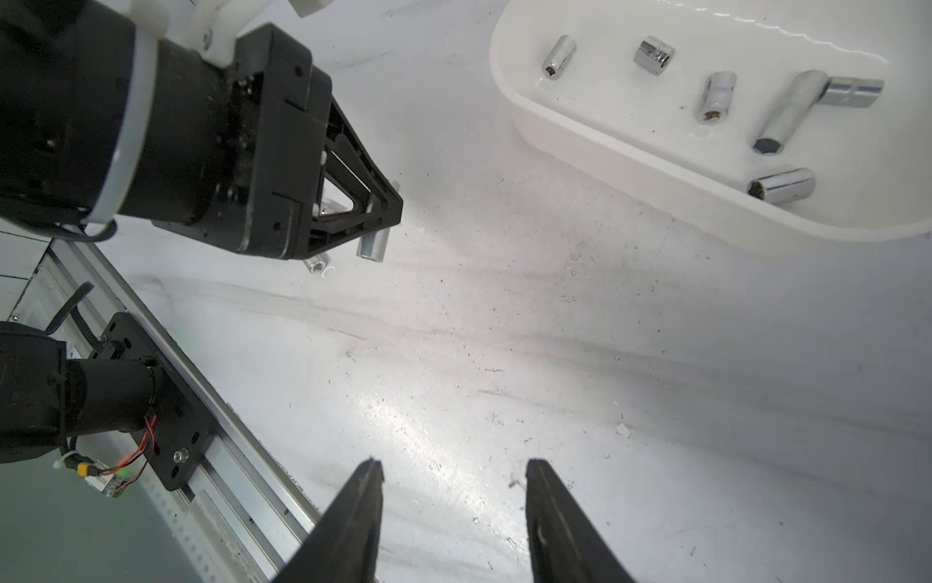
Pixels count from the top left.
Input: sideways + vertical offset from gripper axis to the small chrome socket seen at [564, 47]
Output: That's 3.4 inches right and 5.3 inches up.
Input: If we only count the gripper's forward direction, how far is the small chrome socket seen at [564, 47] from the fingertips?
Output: 10.1 inches ahead.
